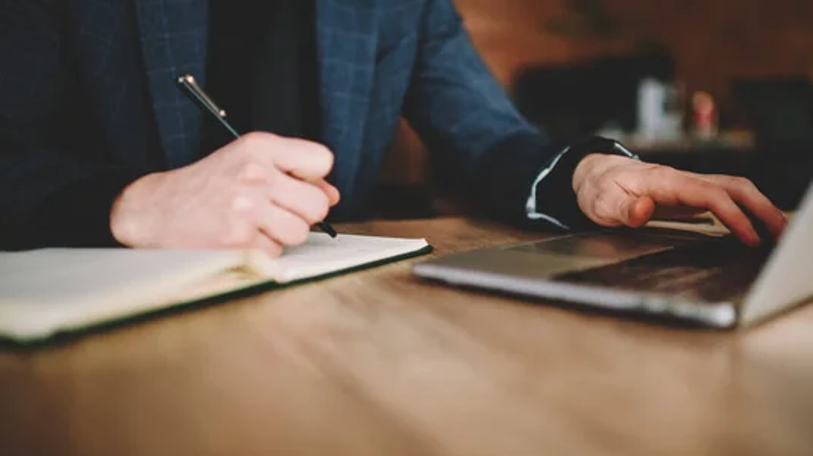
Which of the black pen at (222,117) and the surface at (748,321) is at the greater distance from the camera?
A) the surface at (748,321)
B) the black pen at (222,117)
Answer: B) the black pen at (222,117)
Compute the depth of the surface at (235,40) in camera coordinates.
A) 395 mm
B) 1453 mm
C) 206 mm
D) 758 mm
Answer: D) 758 mm
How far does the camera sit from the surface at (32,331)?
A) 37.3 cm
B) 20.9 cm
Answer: A) 37.3 cm
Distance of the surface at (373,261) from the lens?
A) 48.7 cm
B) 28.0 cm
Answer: A) 48.7 cm
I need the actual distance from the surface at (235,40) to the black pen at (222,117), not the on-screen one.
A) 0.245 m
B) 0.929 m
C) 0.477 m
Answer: A) 0.245 m
